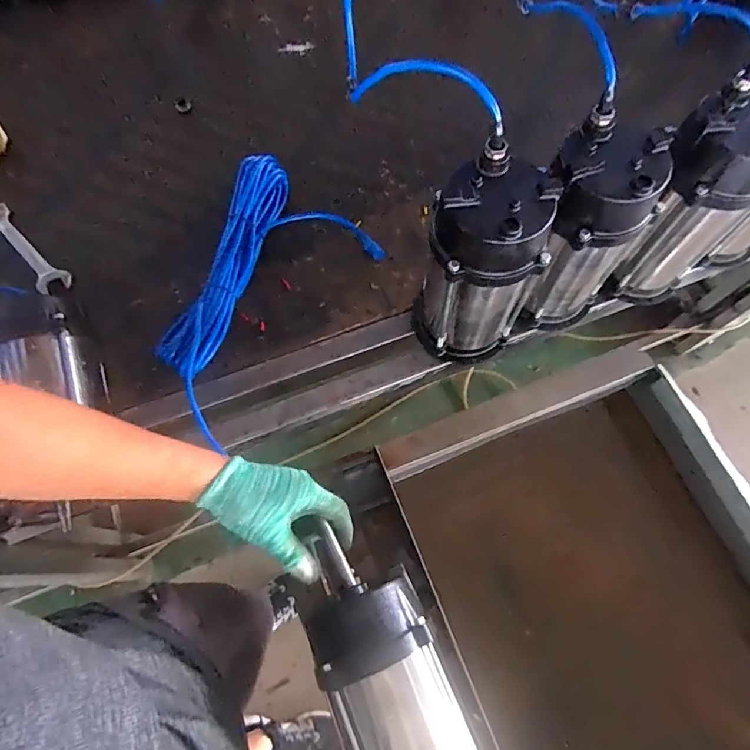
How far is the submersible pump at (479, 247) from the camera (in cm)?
57.0
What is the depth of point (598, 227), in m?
0.526
